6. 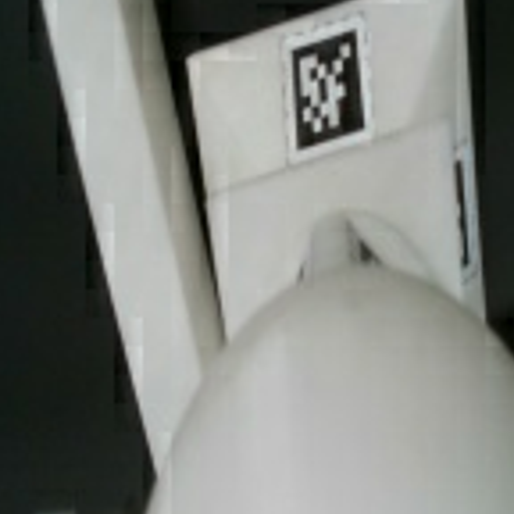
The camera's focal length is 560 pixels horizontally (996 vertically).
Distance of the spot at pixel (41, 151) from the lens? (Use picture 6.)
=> 20.2 cm
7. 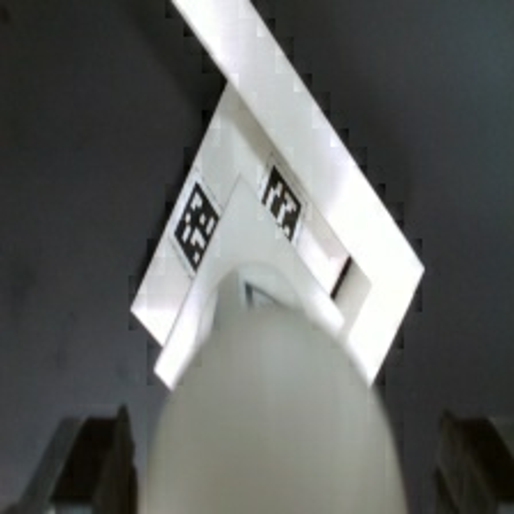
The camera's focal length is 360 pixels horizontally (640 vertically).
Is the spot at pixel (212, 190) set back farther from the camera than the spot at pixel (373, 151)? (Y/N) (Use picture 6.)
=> Y
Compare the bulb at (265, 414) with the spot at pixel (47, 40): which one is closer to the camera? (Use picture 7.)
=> the bulb at (265, 414)
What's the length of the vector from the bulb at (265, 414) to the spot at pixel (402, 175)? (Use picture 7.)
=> 16.9 cm
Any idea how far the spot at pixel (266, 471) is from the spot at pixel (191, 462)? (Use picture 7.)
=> 1.5 cm
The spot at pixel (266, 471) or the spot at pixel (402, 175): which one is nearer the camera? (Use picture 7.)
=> the spot at pixel (266, 471)
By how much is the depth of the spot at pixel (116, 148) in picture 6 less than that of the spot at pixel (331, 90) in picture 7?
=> 3.5 cm
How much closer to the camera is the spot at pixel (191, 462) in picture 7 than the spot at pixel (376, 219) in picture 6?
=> 5.4 cm
